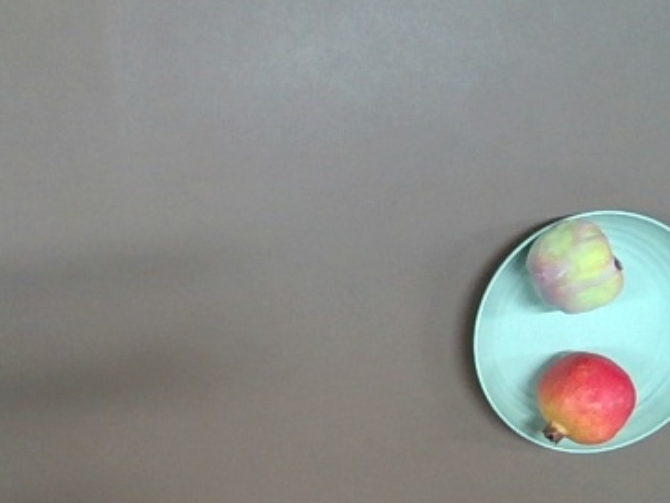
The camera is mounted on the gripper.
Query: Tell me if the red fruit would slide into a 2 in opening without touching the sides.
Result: no
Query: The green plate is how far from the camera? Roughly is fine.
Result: roughly 26 in
